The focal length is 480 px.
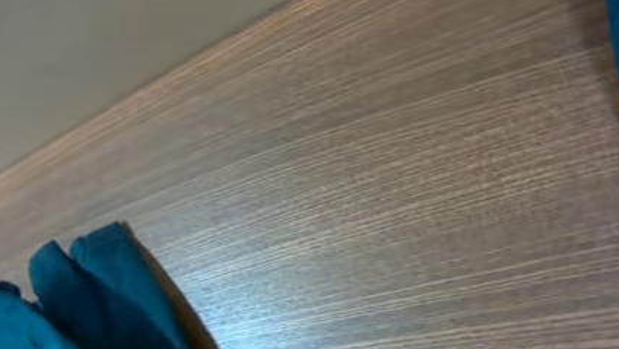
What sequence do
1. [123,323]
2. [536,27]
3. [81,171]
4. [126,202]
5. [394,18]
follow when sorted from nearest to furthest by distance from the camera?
[536,27]
[394,18]
[123,323]
[126,202]
[81,171]

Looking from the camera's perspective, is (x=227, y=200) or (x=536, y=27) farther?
(x=227, y=200)

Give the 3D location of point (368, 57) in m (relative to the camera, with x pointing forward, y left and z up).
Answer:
(0.304, -0.036, 0.072)

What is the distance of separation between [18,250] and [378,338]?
35.8 cm

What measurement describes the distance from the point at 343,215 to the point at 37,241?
305mm

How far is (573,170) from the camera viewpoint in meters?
0.239

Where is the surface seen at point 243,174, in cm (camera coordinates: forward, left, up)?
(32.7, 4.7, 0.0)

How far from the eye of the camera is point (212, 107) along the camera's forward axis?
0.354 m

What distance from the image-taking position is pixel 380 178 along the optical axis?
282 millimetres

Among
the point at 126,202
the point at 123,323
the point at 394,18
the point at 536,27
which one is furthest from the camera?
the point at 126,202

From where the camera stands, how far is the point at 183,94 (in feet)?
1.218

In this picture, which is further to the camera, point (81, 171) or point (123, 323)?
point (81, 171)

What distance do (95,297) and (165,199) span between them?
0.090m

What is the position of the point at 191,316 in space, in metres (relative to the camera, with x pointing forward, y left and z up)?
(0.320, 0.082, -0.099)

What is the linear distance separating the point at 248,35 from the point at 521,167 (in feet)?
0.687

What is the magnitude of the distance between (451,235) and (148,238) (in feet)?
0.732

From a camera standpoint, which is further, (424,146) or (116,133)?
(116,133)

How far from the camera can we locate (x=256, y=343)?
292mm

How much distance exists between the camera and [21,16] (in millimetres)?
293

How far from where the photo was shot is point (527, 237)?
0.240 metres

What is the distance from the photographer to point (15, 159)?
457 mm

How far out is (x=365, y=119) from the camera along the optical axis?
29.5 cm
